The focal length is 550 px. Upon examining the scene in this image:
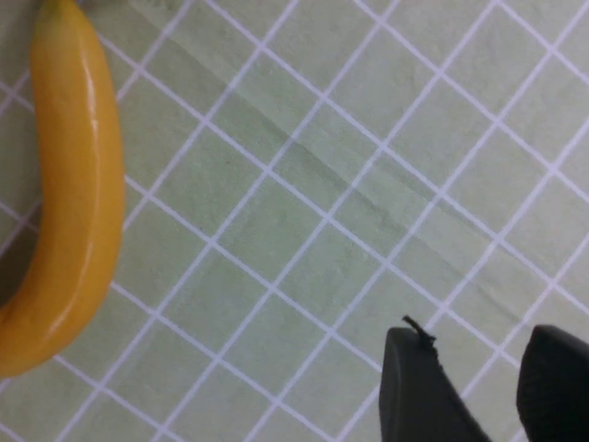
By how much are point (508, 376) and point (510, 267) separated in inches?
2.33

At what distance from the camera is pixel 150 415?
282 millimetres

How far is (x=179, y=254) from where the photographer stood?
281 millimetres

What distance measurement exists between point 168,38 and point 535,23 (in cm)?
19.5

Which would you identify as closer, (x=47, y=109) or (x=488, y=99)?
(x=47, y=109)

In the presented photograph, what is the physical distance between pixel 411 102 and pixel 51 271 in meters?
0.196

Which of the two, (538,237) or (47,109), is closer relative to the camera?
(47,109)

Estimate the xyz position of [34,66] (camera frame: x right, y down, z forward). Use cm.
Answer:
(-10.9, -6.5, 22.9)

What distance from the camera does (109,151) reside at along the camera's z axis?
228 millimetres

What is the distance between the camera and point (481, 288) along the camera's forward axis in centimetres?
30.7

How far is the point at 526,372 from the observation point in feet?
0.376

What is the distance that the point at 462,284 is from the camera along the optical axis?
0.305m

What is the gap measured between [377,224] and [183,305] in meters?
0.110

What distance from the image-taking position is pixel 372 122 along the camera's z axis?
0.295 meters

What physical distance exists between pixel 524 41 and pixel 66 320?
0.887 feet

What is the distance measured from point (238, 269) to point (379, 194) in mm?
84

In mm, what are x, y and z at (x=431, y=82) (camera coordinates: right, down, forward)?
(72, -73, 299)

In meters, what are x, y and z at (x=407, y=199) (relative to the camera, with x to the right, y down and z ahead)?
(0.060, -0.012, 0.299)

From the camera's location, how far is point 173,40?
27.7 cm

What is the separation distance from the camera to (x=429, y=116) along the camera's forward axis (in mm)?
299

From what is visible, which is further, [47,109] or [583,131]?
[583,131]
